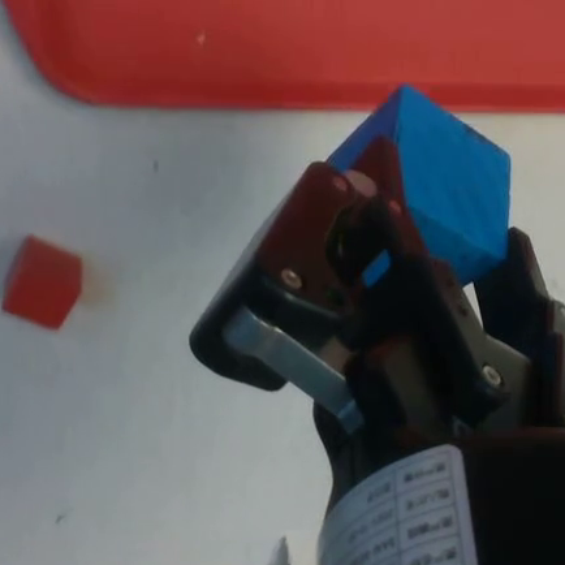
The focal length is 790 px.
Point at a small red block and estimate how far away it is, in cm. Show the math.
Pixel: (43, 290)
Endpoints: (30, 319), (58, 248)
Apparent span = sqrt((58 - 30)**2 + (319 - 248)**2) = 76 px
Physical span ~ 3.8 cm
Depth = focal length * physical span / apparent span = 790 * 3.8 / 76 = 39.5 cm
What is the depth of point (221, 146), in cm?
38.9
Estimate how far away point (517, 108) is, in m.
0.404
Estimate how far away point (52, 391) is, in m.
0.451
